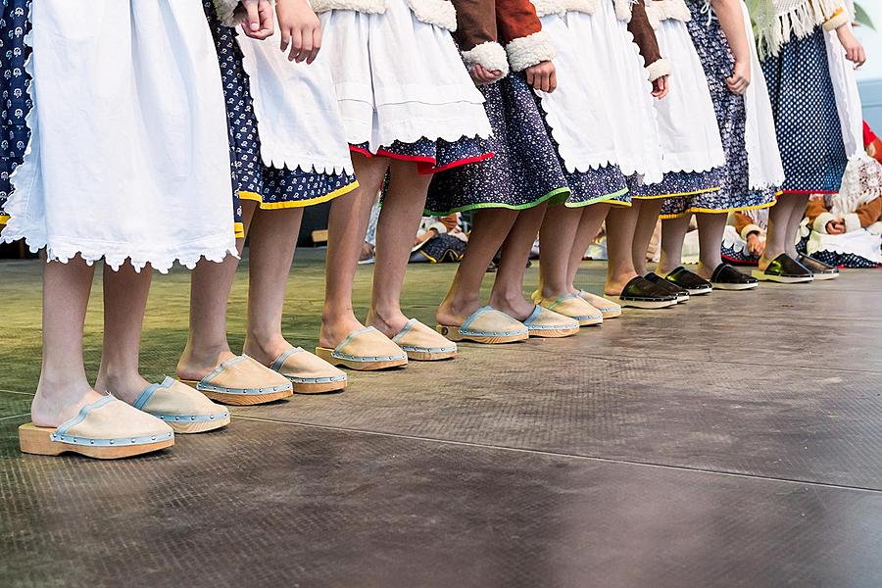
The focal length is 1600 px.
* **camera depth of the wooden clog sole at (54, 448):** 220.8 cm
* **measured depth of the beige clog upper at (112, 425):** 219.9 cm
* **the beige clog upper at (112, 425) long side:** 16.0 cm
